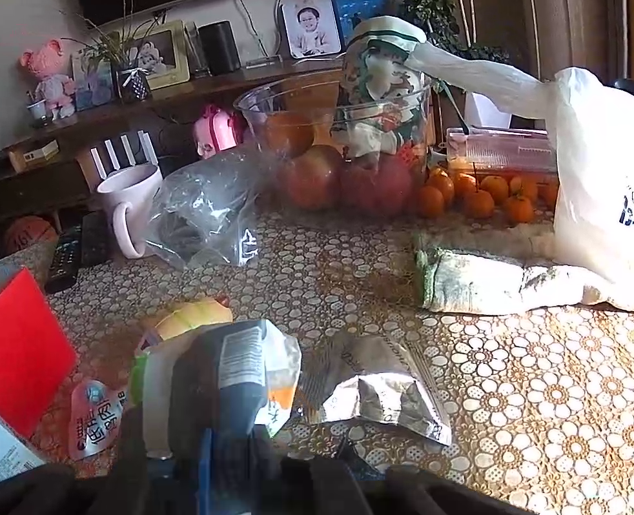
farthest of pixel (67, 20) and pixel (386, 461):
Pixel (67, 20).
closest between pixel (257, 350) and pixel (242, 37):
Pixel (257, 350).
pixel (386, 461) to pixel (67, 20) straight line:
7.1 ft.
